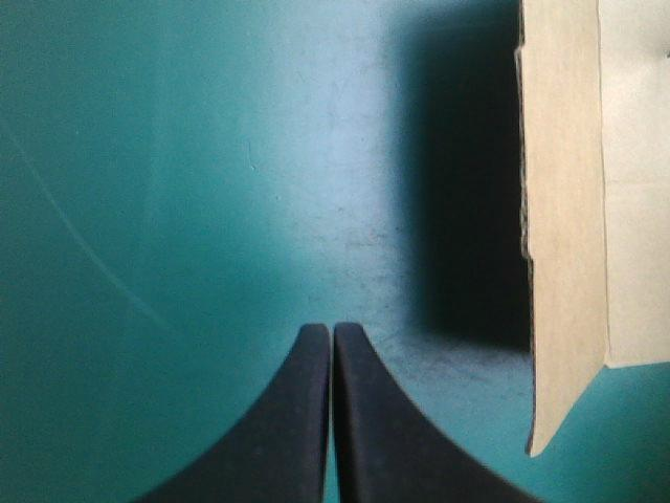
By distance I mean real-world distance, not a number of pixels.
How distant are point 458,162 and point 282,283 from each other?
87mm

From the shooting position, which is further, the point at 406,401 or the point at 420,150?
the point at 420,150

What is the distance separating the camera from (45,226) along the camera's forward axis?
0.193m

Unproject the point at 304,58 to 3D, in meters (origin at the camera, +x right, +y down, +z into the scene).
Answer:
(-0.011, -0.066, 0.204)

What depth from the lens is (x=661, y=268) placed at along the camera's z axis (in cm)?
22.5

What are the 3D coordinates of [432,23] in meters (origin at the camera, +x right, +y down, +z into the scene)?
(0.041, -0.081, 0.210)

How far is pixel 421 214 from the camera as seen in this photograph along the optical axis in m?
0.212

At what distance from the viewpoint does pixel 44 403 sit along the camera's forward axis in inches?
7.72

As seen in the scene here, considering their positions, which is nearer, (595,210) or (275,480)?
(275,480)

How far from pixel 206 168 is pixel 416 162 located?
0.083 metres

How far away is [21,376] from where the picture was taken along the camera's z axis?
0.638ft

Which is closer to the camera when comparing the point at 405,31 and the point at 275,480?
the point at 275,480

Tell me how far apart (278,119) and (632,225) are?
0.156 m

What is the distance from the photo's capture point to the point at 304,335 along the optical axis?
0.353 ft

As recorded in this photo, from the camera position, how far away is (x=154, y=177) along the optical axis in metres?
0.198

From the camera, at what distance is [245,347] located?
0.206m

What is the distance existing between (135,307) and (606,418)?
0.666 ft

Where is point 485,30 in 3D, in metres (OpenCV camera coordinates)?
(0.063, -0.079, 0.212)

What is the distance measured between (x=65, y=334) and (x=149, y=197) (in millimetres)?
60

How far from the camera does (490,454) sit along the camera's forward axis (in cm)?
22.1

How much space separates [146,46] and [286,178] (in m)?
0.071
